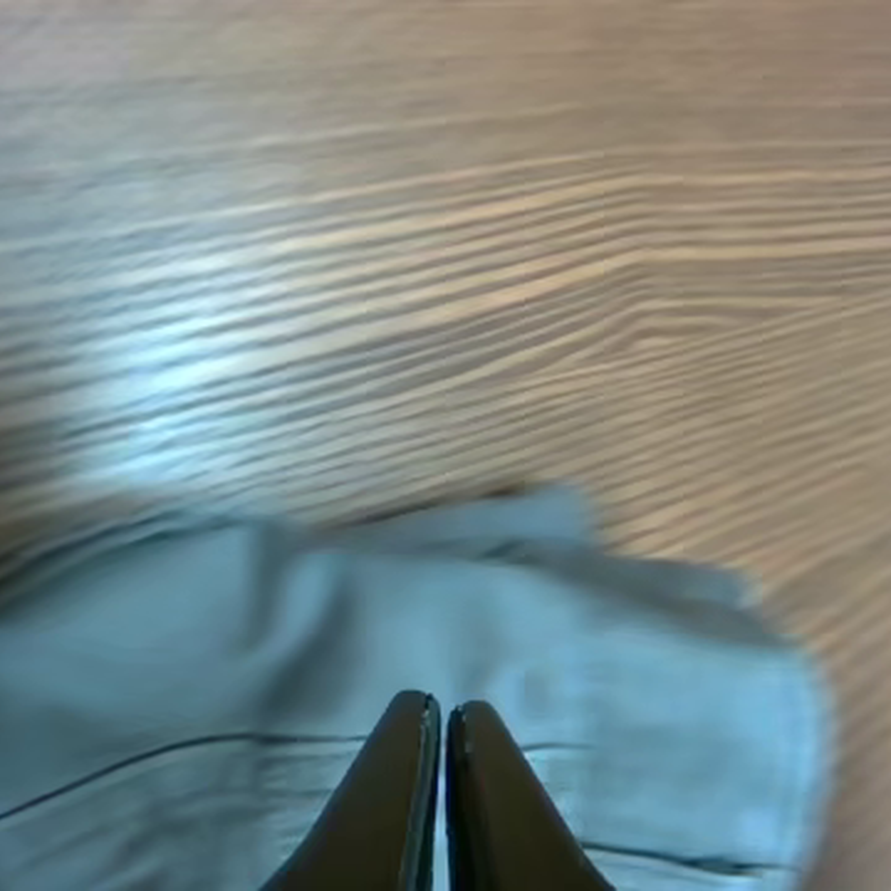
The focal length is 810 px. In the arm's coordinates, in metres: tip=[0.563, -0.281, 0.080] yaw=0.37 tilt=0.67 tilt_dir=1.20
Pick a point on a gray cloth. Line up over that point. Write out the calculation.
Gray cloth: pixel (149, 718)
Spot straight below the gripper: (257, 614)
Error right in the picture: about -0.022 m
Error up in the picture: about -0.020 m
Picture right, in the arm's axes = (cos(yaw), sin(yaw)) = (cos(0.37), sin(0.37)) = (0.932, 0.362)
Picture up, in the arm's axes = (-sin(yaw), cos(yaw)) = (-0.362, 0.932)
Move = error right * picture right + error up * picture up = -0.022 * (0.932, 0.362) + (-0.020) * (-0.362, 0.932) = (-0.013, -0.027) m
Goal = tip + move = (0.563, -0.281) + (-0.013, -0.027) = (0.550, -0.308) m
Distance to move = sqrt((-0.013)^2 + (-0.027)^2) = 0.030 m
Lined up already (within 0.02 m)? 0.030 >= 0.02, so no
